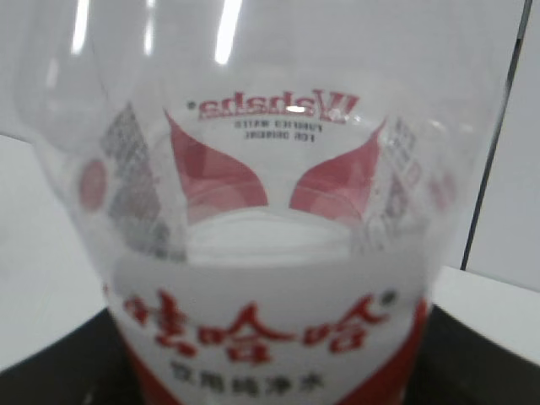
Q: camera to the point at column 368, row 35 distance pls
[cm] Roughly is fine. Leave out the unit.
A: 29
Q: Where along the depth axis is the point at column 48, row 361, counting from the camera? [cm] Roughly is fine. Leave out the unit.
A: 7
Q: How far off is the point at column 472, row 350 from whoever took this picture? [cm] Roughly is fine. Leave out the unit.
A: 7
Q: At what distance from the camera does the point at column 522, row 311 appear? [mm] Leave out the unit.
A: 305
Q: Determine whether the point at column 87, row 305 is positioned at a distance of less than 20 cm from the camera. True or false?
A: false
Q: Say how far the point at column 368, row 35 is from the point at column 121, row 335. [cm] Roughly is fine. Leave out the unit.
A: 27
